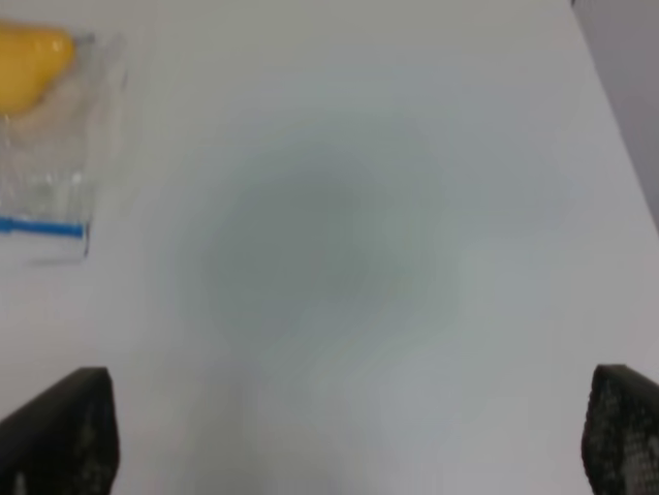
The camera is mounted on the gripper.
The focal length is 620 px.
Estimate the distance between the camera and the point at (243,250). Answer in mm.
447
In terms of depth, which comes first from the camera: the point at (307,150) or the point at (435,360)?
point at (435,360)
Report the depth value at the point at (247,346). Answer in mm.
402
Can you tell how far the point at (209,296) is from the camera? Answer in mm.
425
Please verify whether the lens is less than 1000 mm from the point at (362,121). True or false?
true
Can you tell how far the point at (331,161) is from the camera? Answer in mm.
498
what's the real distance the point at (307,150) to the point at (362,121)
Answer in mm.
57
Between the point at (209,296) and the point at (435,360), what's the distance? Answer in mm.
157
